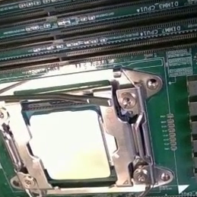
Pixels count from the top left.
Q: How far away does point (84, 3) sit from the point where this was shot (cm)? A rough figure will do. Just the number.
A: 14
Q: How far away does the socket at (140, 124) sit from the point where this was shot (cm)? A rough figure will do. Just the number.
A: 15
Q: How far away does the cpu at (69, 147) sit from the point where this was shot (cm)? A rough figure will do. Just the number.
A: 16
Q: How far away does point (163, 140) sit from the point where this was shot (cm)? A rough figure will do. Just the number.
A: 16
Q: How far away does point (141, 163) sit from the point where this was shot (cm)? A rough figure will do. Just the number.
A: 16
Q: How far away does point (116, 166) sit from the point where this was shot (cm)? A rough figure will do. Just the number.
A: 16
